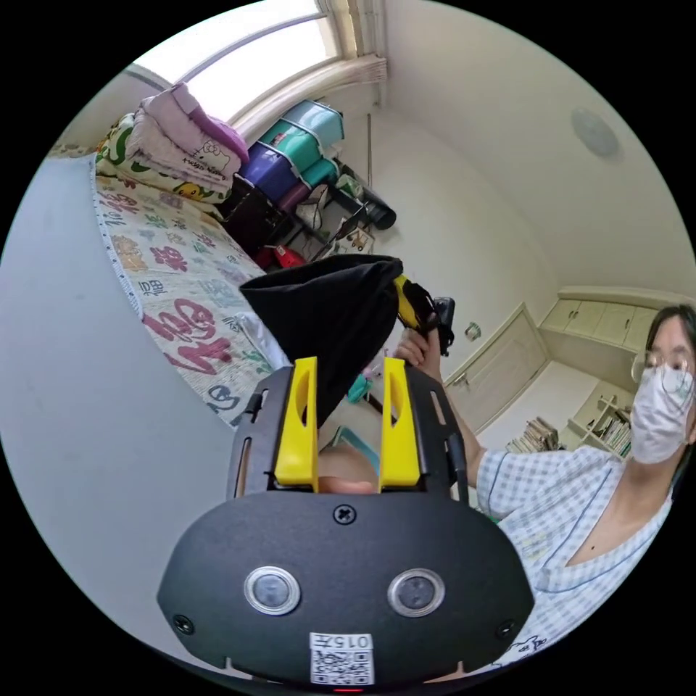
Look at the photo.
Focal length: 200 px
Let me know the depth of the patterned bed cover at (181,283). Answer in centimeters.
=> 47.2
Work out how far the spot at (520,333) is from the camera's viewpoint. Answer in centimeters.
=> 232.3
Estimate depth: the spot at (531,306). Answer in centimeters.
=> 219.8
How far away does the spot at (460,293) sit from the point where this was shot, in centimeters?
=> 231.8
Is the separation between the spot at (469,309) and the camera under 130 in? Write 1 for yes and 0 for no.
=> 1
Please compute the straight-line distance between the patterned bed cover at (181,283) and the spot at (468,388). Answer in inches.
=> 124.3
